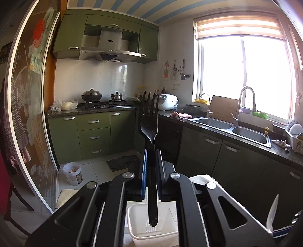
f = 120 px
deeper object, the spot at pixel (188, 128) vs the gas stove at (103, 104) - the gas stove at (103, 104)
the range hood at (109, 53) vs the double sink at (233, 129) farther - the range hood
depth to the rice cooker at (167, 101) - 4.7ft
camera range to the spot at pixel (117, 107) - 5.1ft
the spot at pixel (99, 64)/the spot at pixel (185, 31) closer to camera - the spot at pixel (185, 31)
est. distance the spot at pixel (117, 107) to the rice cooker at (167, 101) - 2.2ft
the spot at pixel (138, 85) depth - 7.3ft
depth of the spot at pixel (89, 170) - 4.4ft
